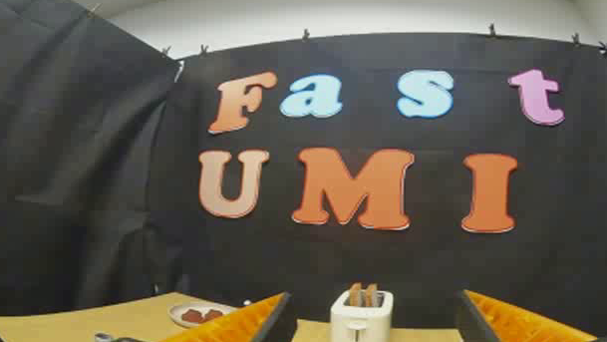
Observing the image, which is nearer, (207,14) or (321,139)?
(321,139)

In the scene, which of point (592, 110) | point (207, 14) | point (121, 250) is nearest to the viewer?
point (592, 110)

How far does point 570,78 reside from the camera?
0.805 m

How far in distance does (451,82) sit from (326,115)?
0.457 meters

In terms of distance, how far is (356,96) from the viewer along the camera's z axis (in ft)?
3.676

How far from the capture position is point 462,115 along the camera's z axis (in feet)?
3.100

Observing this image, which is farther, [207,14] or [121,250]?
[207,14]

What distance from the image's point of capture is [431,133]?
0.977 metres

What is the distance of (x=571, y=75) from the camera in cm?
80.5

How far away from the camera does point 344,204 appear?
104.9cm

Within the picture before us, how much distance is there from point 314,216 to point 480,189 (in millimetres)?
549

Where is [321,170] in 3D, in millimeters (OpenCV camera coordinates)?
(60, -4, 1110)

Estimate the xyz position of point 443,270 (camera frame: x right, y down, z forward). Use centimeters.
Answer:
(40.8, 34.4, 86.9)

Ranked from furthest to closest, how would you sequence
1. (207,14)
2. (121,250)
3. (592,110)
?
1. (207,14)
2. (121,250)
3. (592,110)

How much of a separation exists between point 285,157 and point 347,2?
0.904 meters

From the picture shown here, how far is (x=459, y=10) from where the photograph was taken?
1114 mm

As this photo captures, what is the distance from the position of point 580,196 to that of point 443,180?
46.2 centimetres

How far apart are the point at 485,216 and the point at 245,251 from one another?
84.9 cm

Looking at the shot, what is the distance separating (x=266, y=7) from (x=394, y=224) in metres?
1.410

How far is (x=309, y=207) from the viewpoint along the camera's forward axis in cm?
110.0

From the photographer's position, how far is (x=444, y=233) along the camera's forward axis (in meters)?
0.893

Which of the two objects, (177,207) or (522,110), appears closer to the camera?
(522,110)

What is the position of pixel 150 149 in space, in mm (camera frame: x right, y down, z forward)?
(-739, -123, 1439)
